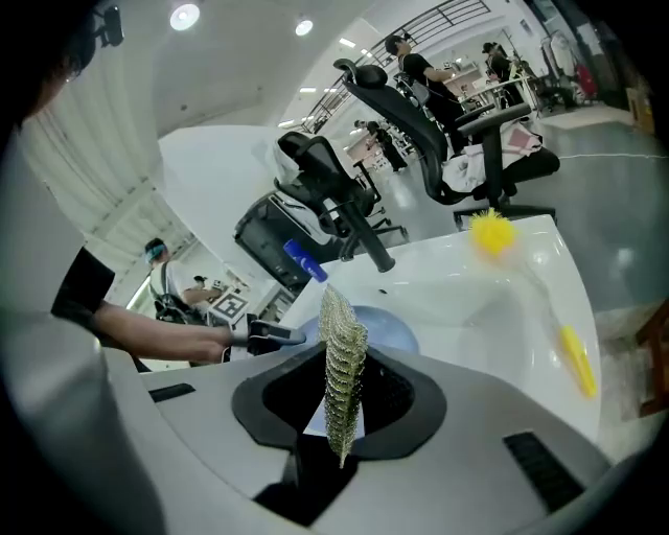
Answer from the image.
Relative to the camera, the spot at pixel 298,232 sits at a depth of 60.1 in.
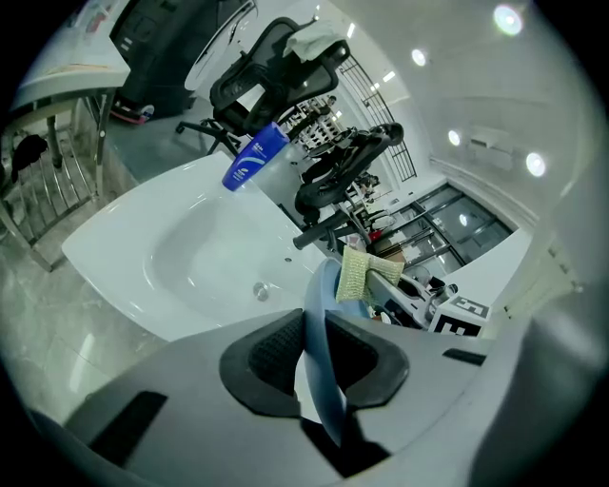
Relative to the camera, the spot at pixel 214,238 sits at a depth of 10.2 in.
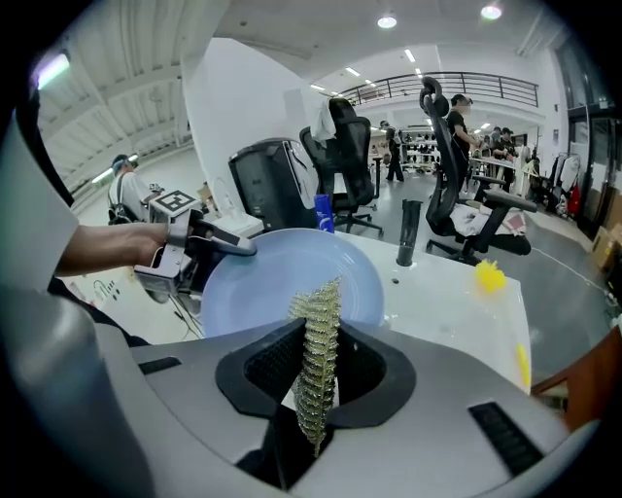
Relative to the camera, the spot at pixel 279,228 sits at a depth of 57.5 in.
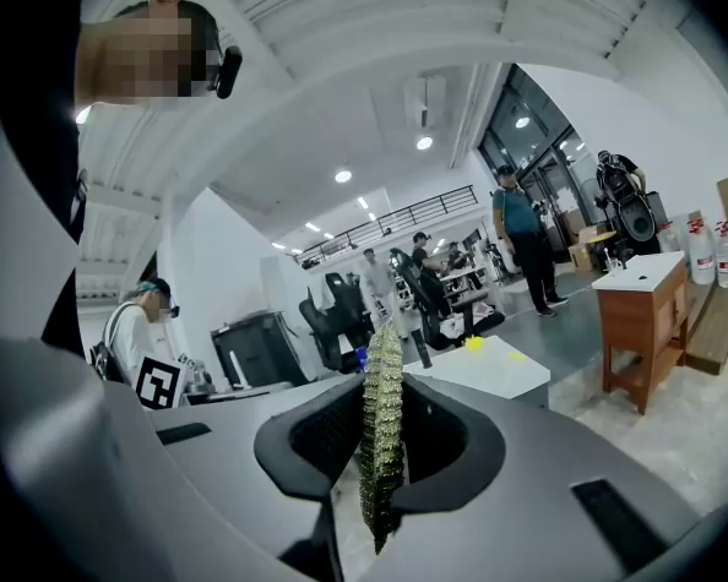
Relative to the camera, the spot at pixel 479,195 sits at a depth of 197.8 in.
